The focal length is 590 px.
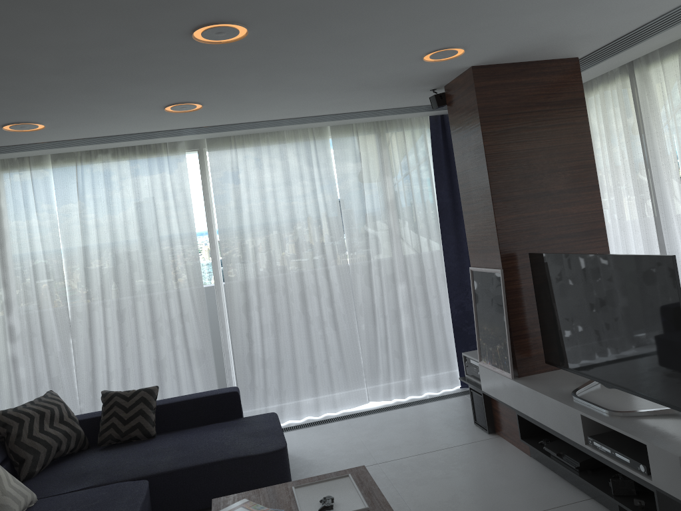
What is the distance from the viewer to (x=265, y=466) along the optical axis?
150 inches

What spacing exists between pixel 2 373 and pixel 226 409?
6.29 feet

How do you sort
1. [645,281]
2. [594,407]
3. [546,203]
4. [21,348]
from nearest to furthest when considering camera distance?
[645,281], [594,407], [546,203], [21,348]

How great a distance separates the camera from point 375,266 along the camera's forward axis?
5.43 metres

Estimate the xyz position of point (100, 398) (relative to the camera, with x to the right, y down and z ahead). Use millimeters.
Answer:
(-1998, 1176, 5013)

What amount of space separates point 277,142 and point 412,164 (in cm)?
129

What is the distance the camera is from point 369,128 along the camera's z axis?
17.8 ft

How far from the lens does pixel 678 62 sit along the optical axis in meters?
4.02

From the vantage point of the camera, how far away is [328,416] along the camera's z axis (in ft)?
17.5

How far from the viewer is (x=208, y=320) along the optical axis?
5.28 m

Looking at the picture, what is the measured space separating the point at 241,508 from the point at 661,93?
3890 mm

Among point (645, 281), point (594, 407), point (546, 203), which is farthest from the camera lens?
point (546, 203)

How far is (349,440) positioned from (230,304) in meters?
1.50

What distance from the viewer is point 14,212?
484 cm

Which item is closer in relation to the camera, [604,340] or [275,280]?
[604,340]

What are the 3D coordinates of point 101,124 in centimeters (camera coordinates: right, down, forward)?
(-166, -91, 402)

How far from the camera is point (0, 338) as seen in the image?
4.88 m

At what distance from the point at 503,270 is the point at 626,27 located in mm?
1640

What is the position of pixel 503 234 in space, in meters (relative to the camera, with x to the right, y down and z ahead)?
(1.06, -0.14, 3.84)

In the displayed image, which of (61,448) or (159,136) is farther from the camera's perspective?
(159,136)

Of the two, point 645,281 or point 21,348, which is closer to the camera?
point 645,281

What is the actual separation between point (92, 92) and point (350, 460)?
2942mm

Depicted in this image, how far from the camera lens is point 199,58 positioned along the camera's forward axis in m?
2.89
